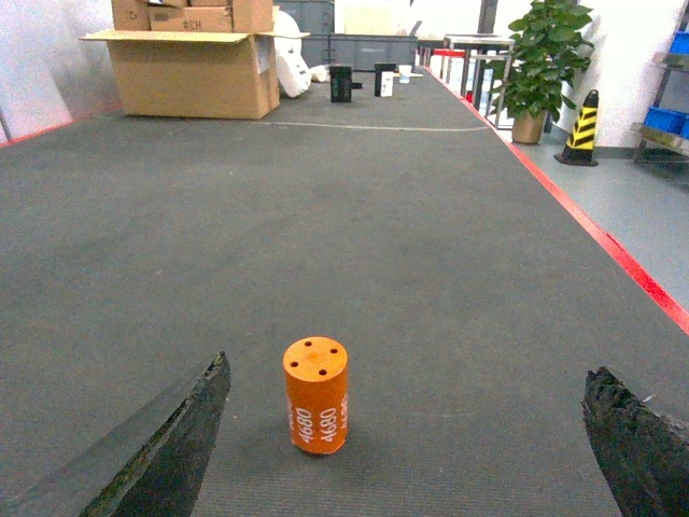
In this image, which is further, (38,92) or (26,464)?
(38,92)

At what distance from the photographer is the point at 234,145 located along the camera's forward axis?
111.8 cm

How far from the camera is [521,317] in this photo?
48.8cm

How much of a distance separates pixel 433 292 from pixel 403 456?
241 millimetres

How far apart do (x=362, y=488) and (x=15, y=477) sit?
0.25 metres

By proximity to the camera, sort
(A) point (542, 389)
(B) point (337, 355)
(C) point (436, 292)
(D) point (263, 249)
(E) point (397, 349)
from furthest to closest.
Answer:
(D) point (263, 249), (C) point (436, 292), (E) point (397, 349), (A) point (542, 389), (B) point (337, 355)

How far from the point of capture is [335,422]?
1.024ft

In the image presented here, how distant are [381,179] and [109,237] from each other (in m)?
0.53

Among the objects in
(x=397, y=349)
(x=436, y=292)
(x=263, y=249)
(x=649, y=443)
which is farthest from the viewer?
(x=263, y=249)

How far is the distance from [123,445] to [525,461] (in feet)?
1.08

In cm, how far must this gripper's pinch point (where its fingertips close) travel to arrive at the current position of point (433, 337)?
36.0

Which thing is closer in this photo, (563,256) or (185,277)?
(185,277)

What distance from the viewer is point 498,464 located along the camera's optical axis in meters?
0.32

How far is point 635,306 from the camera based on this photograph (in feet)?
1.68

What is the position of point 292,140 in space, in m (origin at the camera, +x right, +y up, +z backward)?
(-0.166, 0.350, -1.175)

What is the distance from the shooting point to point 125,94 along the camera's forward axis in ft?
4.55

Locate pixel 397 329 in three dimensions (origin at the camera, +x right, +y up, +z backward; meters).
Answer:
(0.049, -0.067, -0.461)

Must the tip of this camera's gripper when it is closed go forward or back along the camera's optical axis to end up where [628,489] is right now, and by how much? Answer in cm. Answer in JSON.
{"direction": "back", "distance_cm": 1.8}

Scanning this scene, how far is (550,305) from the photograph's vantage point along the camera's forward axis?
1.672 ft

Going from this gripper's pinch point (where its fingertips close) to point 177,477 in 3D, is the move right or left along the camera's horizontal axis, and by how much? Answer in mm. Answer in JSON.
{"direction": "left", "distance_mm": 40}

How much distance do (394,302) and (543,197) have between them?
19.69 inches

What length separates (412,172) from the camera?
3.123 feet

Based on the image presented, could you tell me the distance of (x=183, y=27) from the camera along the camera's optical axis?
1.31 meters

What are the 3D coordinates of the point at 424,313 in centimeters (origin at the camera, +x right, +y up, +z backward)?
(8.2, -5.3, -48.7)

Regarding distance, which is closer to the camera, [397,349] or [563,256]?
[397,349]

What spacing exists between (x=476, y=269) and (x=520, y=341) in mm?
154

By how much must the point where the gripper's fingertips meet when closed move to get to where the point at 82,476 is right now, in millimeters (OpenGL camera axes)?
(-48, -7, 40)
